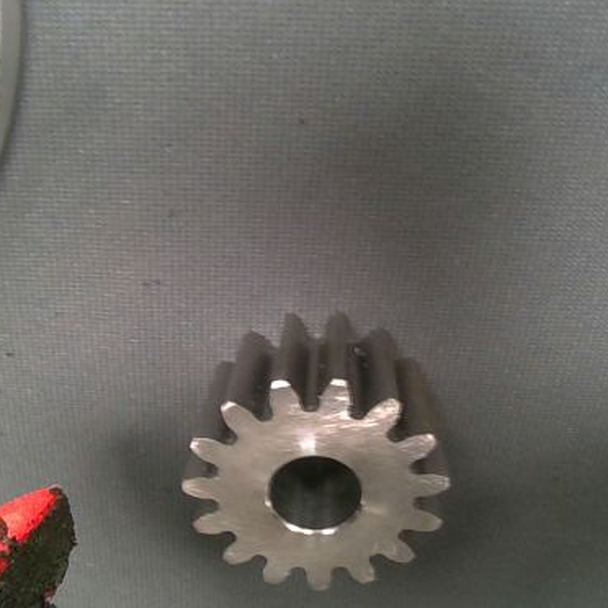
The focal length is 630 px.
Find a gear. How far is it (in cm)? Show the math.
Pixel: (319, 427)
Edge pixels: (183, 481), (432, 425)
Apparent size = √((432 − 183)² + (481 − 425)²) = 255 px
Physical size ≈ 3.9 cm
Distance from the camera = focal length × physical size / apparent size = 630 × 3.9 / 255 = 9.6 cm
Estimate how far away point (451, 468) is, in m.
0.12
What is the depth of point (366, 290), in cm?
10.8
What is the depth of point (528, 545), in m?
0.13
